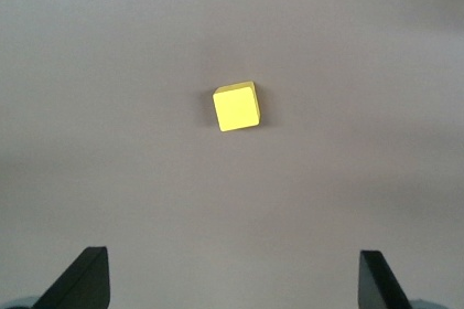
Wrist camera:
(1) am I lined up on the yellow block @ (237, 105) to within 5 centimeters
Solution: Yes.
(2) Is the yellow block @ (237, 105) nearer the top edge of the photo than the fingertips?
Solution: Yes.
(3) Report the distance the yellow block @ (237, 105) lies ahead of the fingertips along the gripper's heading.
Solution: 0.368 meters.
